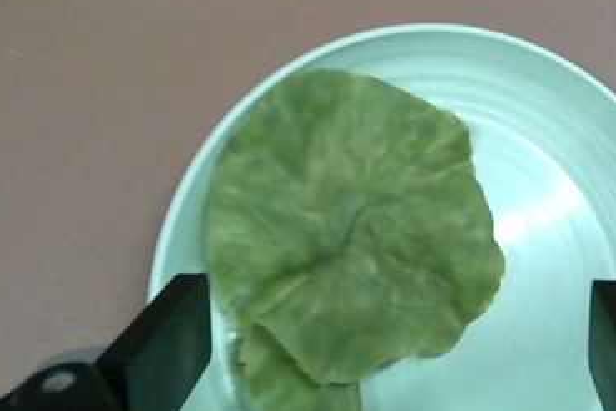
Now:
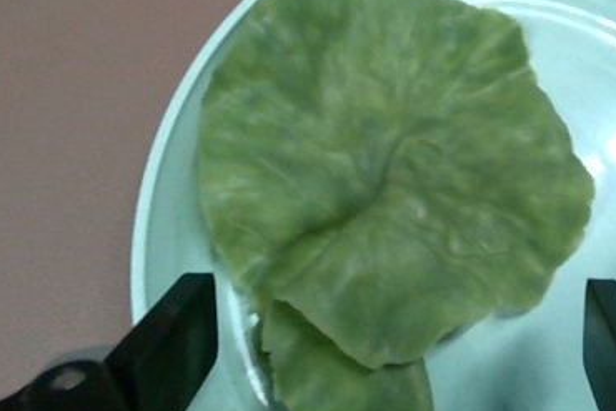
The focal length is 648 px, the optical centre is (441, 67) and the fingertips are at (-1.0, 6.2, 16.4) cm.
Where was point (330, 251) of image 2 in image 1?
[301, 291]
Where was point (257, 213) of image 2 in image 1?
[247, 255]
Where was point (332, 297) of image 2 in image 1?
[298, 326]
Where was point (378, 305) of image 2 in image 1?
[332, 337]
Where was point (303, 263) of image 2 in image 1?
[278, 297]
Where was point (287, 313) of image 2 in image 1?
[263, 335]
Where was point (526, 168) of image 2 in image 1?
[456, 245]
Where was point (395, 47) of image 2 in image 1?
[369, 133]
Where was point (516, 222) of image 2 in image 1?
[443, 284]
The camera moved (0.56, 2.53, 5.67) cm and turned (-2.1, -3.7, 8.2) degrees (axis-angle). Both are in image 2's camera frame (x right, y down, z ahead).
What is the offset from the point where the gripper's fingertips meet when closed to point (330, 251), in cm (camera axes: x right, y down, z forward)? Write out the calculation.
Same point in image 1: (301, 291)
Lens distortion: small
Corrected for the turn = (301, 291) rotated by (2.1, 3.7, -8.2) degrees = (376, 277)
Parallax in x = 376 - 330 = 46 px
Pixels from centre = 376 - 441 = -65 px
Depth = (focal length * move right - pixels from centre * move ahead) / parallax = (648 * 0.56 - (-65) * 5.67) / 46 = (362.88 - (-368.55)) / 46 = 731.43 / 46 = 15.9 cm
Right of the camera = (x - centre x) * depth / focal length = (330 - 441) * 15.9 / 648 = -2.7 cm
Down from the camera = (y - centre y) * depth / focal length = (251 - 67) * 15.9 / 648 = 4.5 cm
Offset = (right, down, depth) - fingertips = (-2.7, 4.5, 15.9) - (-1.0, 6.2, 16.4) = (-1.7, -1.7, -0.5) cm
Between the fingers? maybe
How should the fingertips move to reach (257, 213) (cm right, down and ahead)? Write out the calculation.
Same point in image 1: (247, 255)
Lens distortion: small
Corrected for the turn = (247, 255) rotated by (2.1, 3.7, -8.2) degrees = (320, 249)
Parallax in x = 320 - 257 = 63 px
Pixels from centre = 320 - 441 = -121 px
Depth = (focal length * move right - pixels from centre * move ahead) / parallax = (648 * 0.56 - (-121) * 5.67) / 63 = (362.88 - (-686.07)) / 63 = 1048.95 / 63 = 16.7 cm
Right of the camera = (x - centre x) * depth / focal length = (257 - 441) * 16.7 / 648 = -4.7 cm
Down from the camera = (y - centre y) * depth / focal length = (213 - 67) * 16.7 / 648 = 3.8 cm
Offset = (right, down, depth) - fingertips = (-4.7, 3.8, 16.7) - (-1.0, 6.2, 16.4) = (-3.7, -2.4, 0.3) cm
Between the fingers? no
